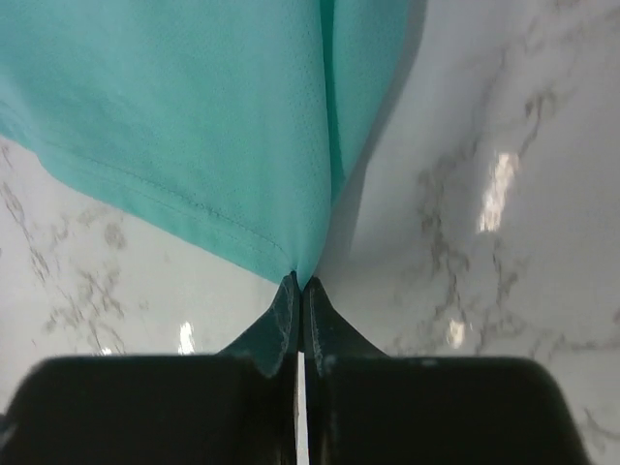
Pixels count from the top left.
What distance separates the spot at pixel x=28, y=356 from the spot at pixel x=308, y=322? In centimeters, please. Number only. 23
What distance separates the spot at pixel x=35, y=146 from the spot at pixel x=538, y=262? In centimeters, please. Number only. 22
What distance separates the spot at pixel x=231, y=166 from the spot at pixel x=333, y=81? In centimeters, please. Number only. 5
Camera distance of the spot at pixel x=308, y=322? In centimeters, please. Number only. 10
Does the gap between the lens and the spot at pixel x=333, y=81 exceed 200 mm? No.
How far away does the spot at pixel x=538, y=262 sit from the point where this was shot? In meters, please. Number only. 0.12
